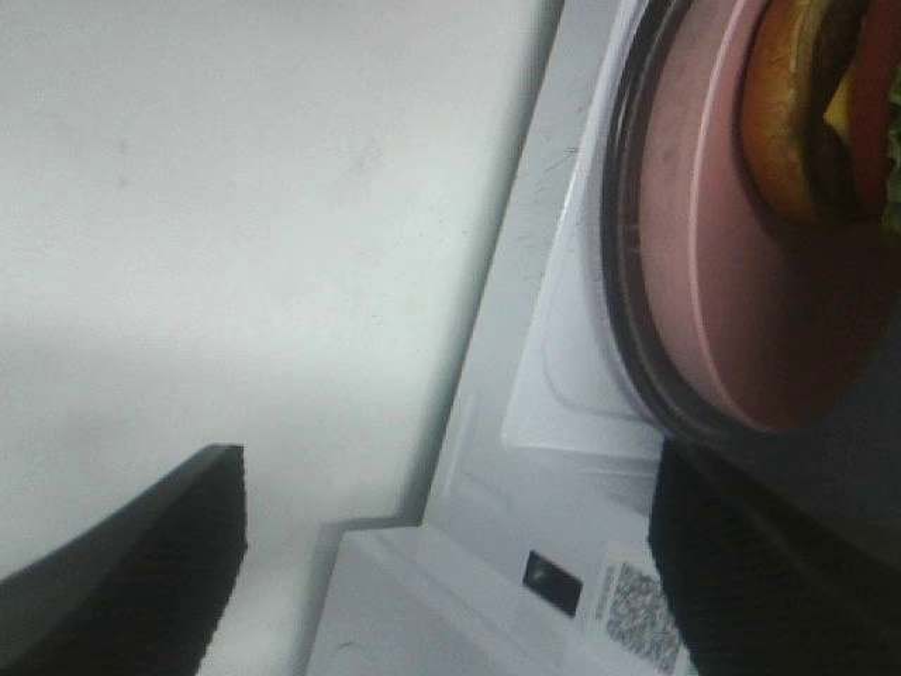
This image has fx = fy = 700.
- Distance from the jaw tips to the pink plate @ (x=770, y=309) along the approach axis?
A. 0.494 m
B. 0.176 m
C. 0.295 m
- B
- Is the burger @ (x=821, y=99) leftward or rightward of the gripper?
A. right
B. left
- A
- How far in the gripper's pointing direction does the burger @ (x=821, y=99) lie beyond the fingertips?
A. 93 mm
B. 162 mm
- B
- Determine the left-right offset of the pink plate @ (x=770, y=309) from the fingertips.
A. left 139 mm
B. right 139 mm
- B
